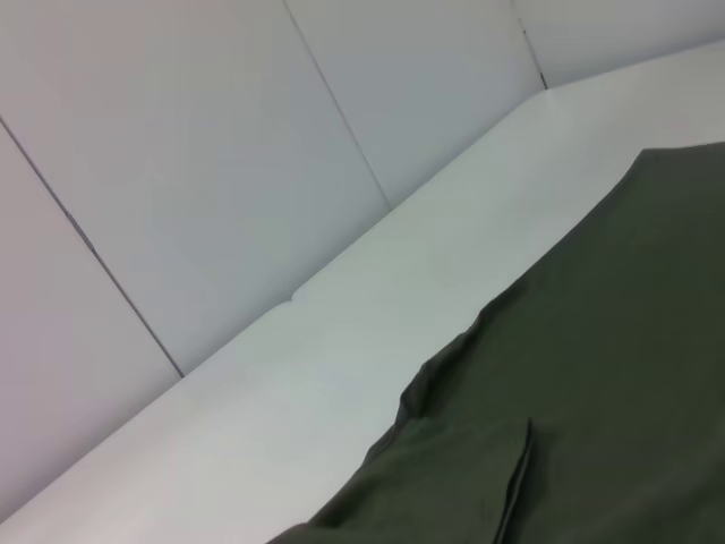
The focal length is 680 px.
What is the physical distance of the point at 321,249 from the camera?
3.157 ft

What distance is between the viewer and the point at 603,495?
34.1 cm

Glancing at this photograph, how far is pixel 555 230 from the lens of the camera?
65.5cm

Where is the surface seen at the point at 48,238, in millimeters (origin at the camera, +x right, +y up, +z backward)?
(-347, 40, -751)

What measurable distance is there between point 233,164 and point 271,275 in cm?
15.2

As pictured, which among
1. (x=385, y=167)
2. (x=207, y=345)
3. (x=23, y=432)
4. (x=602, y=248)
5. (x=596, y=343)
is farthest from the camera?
(x=385, y=167)

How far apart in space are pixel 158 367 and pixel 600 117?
63.5 cm

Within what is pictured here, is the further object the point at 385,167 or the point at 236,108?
the point at 385,167

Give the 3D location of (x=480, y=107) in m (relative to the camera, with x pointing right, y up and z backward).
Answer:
(0.183, 0.274, -1.123)

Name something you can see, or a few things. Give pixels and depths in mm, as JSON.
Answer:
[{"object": "shirt", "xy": [612, 375], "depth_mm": 421}]

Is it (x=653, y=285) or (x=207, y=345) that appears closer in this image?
(x=653, y=285)

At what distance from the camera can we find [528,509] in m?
0.357

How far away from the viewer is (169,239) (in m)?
0.831

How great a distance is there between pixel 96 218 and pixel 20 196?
7.9 cm

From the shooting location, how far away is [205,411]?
0.692 metres

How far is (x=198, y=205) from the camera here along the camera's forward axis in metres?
0.853

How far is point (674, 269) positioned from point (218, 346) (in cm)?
56.0

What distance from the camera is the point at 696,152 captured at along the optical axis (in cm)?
64.0
